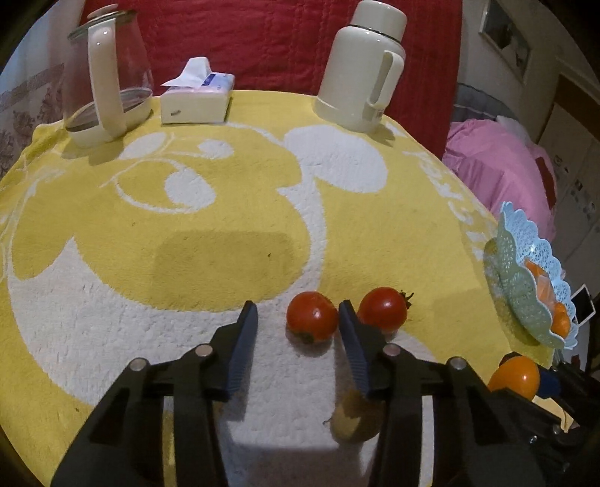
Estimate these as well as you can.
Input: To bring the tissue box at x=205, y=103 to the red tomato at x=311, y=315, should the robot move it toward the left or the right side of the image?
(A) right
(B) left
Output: A
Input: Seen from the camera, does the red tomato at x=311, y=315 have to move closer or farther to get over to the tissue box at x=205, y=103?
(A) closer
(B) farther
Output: B
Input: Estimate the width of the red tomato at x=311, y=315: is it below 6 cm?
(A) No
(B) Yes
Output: B
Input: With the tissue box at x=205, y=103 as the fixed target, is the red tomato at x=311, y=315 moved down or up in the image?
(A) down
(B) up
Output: B
